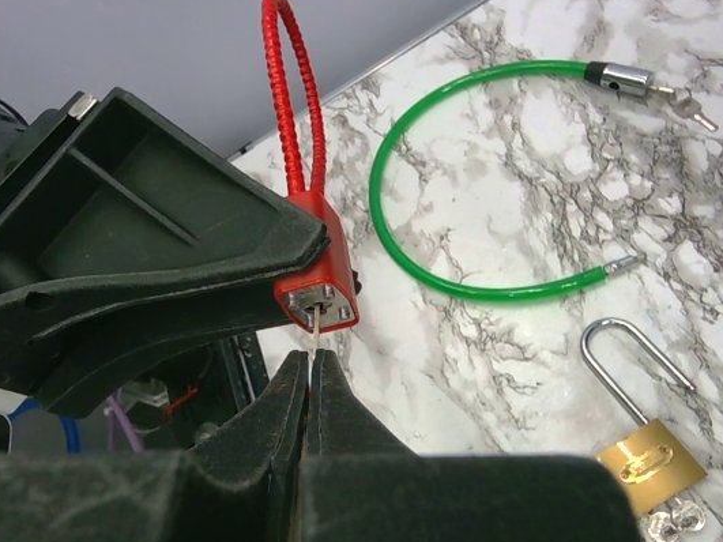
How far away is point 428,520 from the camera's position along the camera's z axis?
3.1 centimetres

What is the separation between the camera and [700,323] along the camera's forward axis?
0.40 metres

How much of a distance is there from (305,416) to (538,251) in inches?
16.24

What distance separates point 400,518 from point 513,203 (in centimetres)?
49.8

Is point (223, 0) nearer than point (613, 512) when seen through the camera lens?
No

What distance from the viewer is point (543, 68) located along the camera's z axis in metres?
0.55

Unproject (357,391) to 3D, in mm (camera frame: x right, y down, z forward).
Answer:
(-4, 109, 479)

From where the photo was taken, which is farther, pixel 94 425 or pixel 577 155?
pixel 94 425

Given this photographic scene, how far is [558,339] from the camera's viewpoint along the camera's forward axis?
435 millimetres

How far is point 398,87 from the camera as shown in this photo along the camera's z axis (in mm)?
623

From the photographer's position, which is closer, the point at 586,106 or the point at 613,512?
the point at 613,512

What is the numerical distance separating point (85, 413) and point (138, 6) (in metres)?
0.49

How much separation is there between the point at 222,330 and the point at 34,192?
0.229ft

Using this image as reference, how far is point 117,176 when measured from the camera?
6.39 inches

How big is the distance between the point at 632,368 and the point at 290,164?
0.35m

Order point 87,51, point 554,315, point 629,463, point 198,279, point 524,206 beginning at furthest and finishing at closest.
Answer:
point 87,51 → point 524,206 → point 554,315 → point 629,463 → point 198,279

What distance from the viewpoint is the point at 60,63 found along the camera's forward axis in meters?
0.56

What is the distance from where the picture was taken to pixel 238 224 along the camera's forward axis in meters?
0.15

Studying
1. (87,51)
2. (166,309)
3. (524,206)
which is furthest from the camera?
(87,51)

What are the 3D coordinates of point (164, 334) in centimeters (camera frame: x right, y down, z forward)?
(-6.9, 2.2, 18.2)

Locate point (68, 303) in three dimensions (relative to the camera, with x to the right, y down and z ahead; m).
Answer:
(-0.083, 0.009, 0.146)

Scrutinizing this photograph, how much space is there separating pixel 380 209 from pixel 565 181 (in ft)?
0.58

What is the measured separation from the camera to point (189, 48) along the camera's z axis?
59.7 cm
